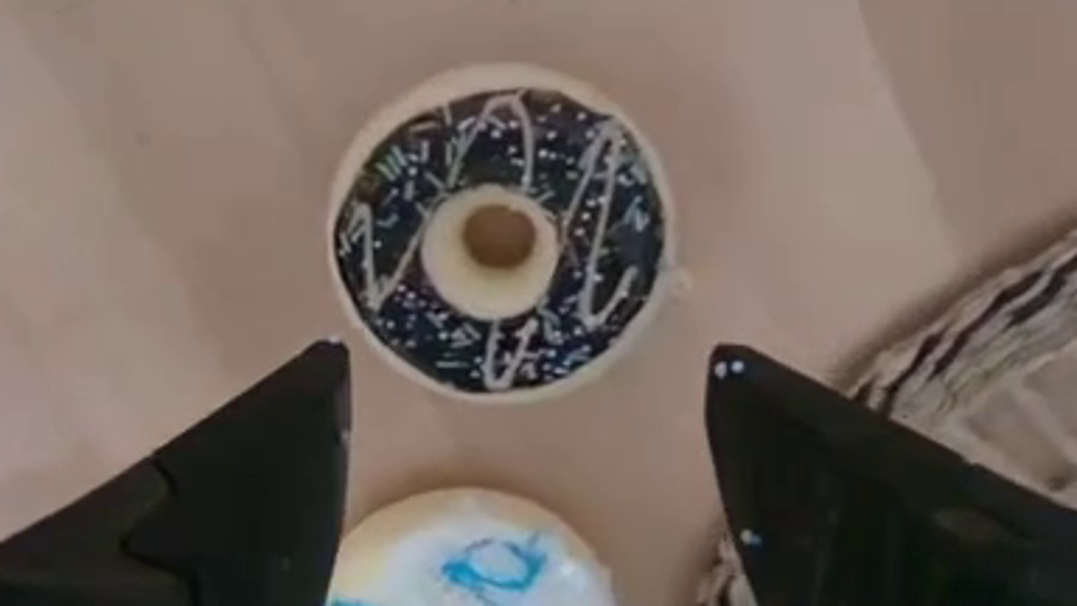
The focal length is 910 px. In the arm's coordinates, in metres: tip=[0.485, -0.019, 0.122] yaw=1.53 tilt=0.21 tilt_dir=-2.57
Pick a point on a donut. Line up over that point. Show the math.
Donut: at (503, 242)
Where the gripper would land: (555, 243)
Gap right in the picture ≈ -0.012 m
Gap up in the picture ≈ -0.001 m
Picture right, in the arm's axes = (cos(yaw), sin(yaw)) = (cos(1.53), sin(1.53)) = (0.041, 0.999)
Picture up, in the arm's axes = (-sin(yaw), cos(yaw)) = (-0.999, 0.041)
Move = gap right × picture right + gap up × picture up = -0.012 × (0.041, 0.999) + (-0.001) × (-0.999, 0.041) = (0.001, -0.012) m
Goal = tip + move = (0.485, -0.019) + (0.001, -0.012) = (0.486, -0.031) m
Distance to move = √(0.001² + (-0.012)²) = 0.012 m
Lined up to begin with (within 0.02 m)? 0.012 < 0.02, so yes
